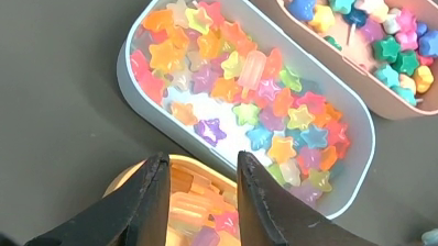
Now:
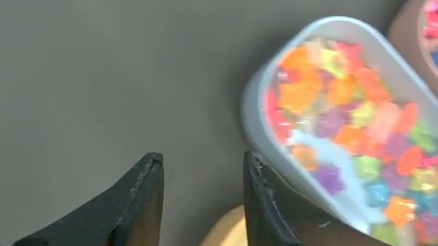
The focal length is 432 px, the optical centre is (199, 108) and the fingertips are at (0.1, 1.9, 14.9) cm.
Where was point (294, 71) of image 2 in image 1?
[160, 32]
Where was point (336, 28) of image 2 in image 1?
out of view
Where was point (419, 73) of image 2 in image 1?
[279, 21]
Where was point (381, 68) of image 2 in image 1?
[242, 21]
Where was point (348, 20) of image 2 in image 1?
out of view
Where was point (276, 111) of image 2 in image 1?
[149, 72]
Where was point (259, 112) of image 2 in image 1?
[131, 75]
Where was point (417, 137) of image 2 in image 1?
[286, 80]
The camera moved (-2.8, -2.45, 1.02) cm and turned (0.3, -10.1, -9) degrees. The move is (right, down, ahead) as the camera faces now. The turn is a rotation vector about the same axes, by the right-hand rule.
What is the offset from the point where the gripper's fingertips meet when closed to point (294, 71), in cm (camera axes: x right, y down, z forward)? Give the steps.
Same point in image 1: (160, 32)
Lens distortion: small
Corrected for the turn = (160, 32) rotated by (-0.3, 10.1, 9) degrees = (248, 35)
Disparity in x = 248 - 294 = -46 px
Pixels from centre = 248 - 199 = 49 px
Depth = (focal length * move right - pixels from centre * move ahead) / disparity = (432 * (-2.8) - 49 * 1.02) / (-46) = (-1209.6 - 49.98) / (-46) = -1259.58 / (-46) = 27.4 cm
Right of the camera = (x - centre x) * depth / focal length = (294 - 199) * 27.4 / 432 = 6.0 cm
Down from the camera = (y - centre y) * depth / focal length = (71 - 108) * 27.4 / 432 = -2.3 cm
From the fingertips = (right, down, depth) - fingertips = (6.0, -2.3, 27.4) - (0.1, 1.9, 14.9) = (5.9, -4.2, 12.5) cm
Would closing now pinch that exact spot? no
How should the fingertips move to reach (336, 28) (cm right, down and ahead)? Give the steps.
Same point in image 1: out of view, so can't triangulate
Depth by eye ≈ 27.5 cm
Right of the camera = (x - centre x) * depth / focal length = (336 - 199) * 27.5 / 432 = 8.7 cm
Down from the camera = (y - centre y) * depth / focal length = (28 - 108) * 27.5 / 432 = -5.1 cm
From the fingertips = (right, down, depth) - fingertips = (8.7, -5.1, 27.5) - (0.1, 1.9, 14.9) = (8.6, -7.0, 12.6) cm
Would closing now pinch that exact spot? no
